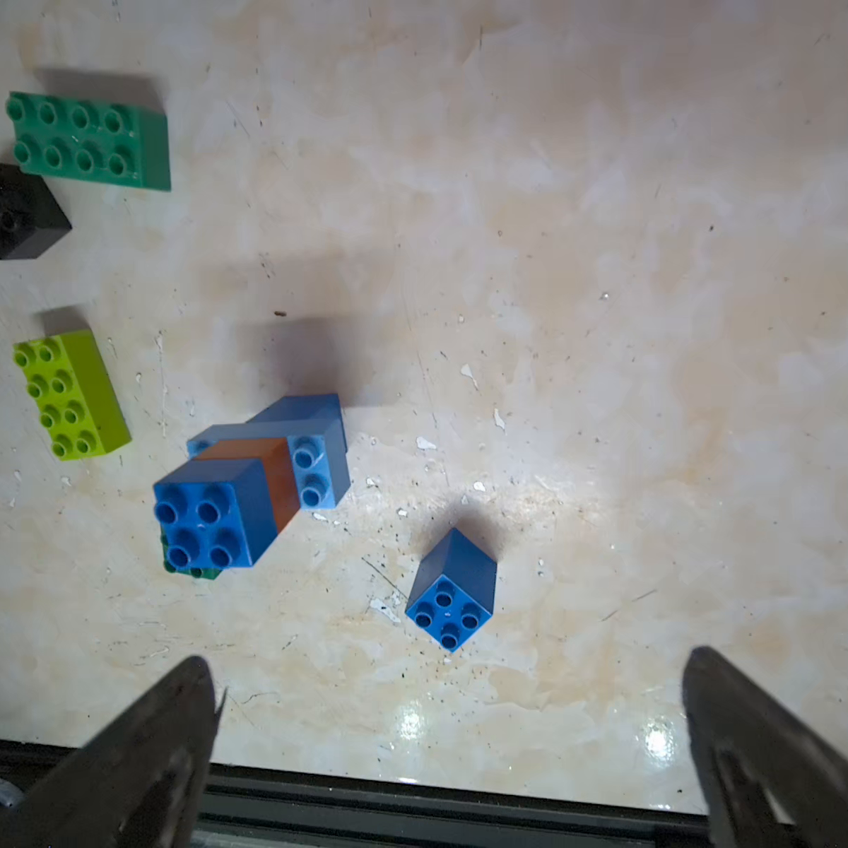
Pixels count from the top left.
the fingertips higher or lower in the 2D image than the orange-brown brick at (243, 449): lower
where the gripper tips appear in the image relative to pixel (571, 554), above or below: below
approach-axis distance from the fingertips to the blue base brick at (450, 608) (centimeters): 10
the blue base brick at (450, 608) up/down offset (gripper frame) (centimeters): down 10
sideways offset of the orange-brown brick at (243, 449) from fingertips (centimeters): left 8
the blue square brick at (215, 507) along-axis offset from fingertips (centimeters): 6
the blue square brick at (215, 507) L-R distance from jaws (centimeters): left 8
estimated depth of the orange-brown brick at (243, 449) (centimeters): 19
